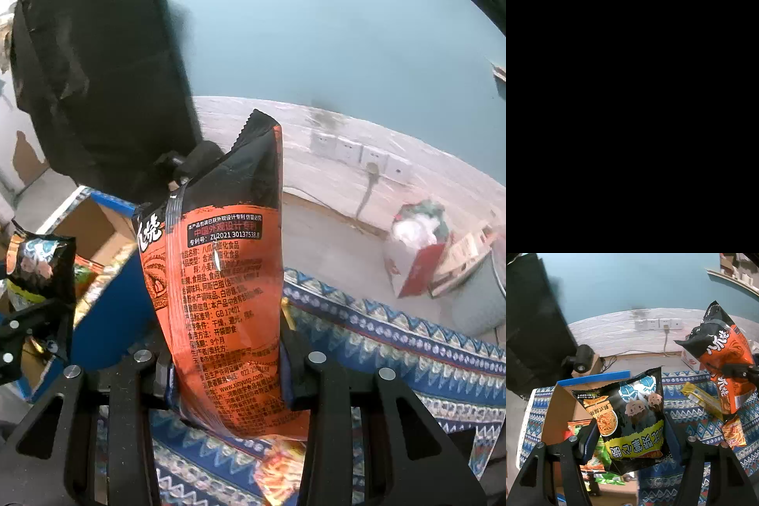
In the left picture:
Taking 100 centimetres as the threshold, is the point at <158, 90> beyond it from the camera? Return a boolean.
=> False
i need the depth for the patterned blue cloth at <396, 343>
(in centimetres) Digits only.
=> 26.8
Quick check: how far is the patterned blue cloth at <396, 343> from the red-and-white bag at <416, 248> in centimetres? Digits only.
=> 35.4
